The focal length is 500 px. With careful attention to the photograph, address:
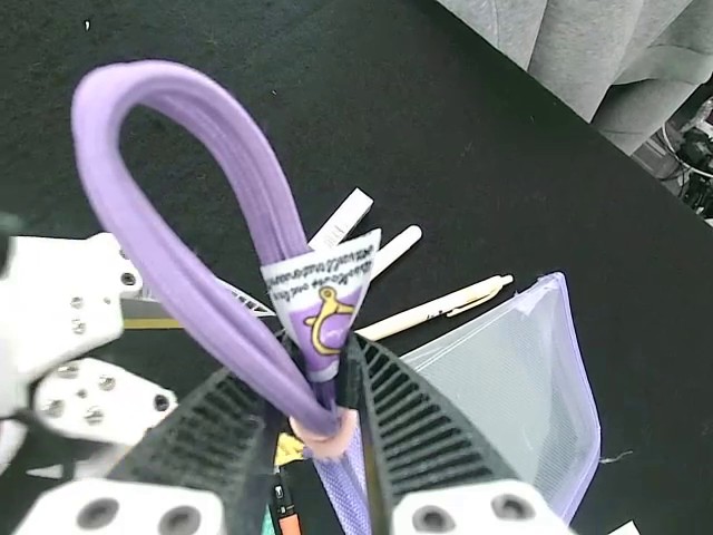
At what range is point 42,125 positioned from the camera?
1.163 ft

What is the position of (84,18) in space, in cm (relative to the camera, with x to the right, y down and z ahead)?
(-20.6, -19.0, 39.2)

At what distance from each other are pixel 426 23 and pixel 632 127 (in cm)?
48.8

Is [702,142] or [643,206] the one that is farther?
[702,142]

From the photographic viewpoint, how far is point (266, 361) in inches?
3.99

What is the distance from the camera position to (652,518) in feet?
1.080

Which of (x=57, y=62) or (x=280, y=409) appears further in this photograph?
(x=57, y=62)

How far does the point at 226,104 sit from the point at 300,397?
0.203 ft

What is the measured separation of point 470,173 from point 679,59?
44.0 cm

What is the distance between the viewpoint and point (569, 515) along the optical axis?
1.051 ft

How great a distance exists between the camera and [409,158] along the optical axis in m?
0.397

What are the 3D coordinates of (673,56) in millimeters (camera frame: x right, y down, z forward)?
(406, -258, 632)

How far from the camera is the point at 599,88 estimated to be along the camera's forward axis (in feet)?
1.774

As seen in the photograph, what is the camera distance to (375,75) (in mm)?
422

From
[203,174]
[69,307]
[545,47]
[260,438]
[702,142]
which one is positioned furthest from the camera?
[702,142]

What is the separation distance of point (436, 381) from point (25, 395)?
0.254 m

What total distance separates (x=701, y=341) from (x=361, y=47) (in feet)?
1.171

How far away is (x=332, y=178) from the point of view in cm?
37.8

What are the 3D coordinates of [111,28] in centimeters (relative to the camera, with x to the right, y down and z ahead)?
(-18.5, -18.2, 39.3)

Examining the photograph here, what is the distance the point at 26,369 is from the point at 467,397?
27.0cm

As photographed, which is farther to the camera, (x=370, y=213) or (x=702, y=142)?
(x=702, y=142)

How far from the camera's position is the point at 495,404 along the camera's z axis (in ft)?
1.110

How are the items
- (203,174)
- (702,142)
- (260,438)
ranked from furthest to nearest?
(702,142) → (203,174) → (260,438)
